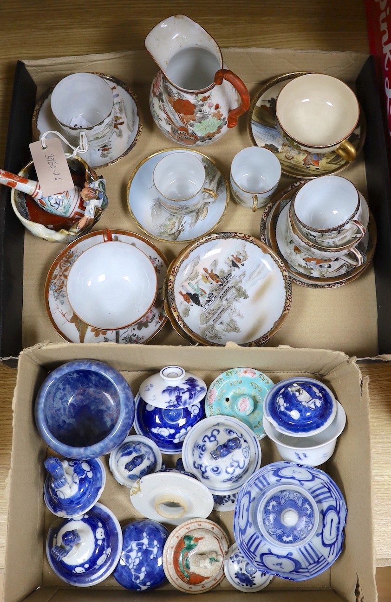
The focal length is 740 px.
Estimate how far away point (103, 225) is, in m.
0.843
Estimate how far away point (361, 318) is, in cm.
82.4
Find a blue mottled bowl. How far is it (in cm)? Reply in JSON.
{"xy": [84, 408], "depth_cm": 76.7}
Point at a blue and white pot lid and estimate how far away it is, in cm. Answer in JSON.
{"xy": [290, 521], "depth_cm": 71.5}
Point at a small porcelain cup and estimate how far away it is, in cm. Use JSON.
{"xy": [111, 285], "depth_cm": 81.2}
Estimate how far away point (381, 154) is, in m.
0.811
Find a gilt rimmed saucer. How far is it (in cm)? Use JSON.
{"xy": [228, 289], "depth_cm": 81.9}
